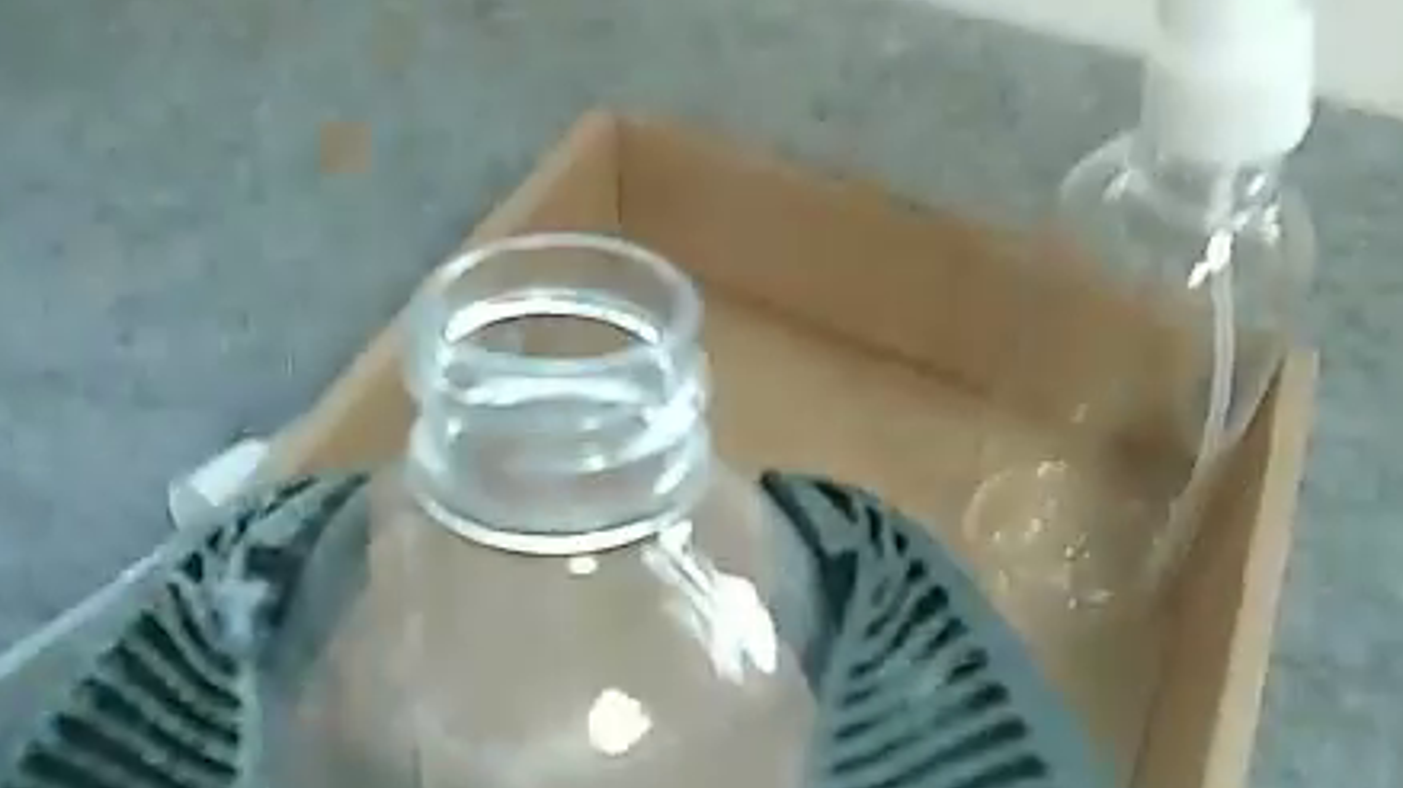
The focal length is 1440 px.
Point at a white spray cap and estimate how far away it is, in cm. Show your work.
Location: (1234, 40)
Endpoints: (1157, 6), (1308, 6)
Span in pixels = 1308 − 1157 = 151 px
Real span ≈ 2.0 cm
Depth = focal length × real span / span in pixels = 1440 × 2.0 / 151 = 19.1 cm
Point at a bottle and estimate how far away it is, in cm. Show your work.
Location: (536, 706)
Endpoints: (289, 615), (812, 615)
Span in pixels = 812 − 289 = 523 px
Real span ≈ 3.8 cm
Depth = focal length × real span / span in pixels = 1440 × 3.8 / 523 = 10.5 cm
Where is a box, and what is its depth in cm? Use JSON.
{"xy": [856, 305], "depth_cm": 31.8}
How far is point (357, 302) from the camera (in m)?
0.328
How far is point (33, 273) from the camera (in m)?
0.330
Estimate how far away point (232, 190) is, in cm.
35.5
